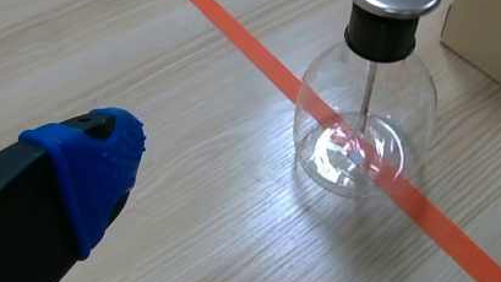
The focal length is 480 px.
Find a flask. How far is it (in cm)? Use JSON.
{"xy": [368, 96], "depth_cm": 28.1}
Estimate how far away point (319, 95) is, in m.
0.298
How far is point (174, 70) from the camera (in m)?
0.417
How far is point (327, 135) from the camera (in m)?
0.302
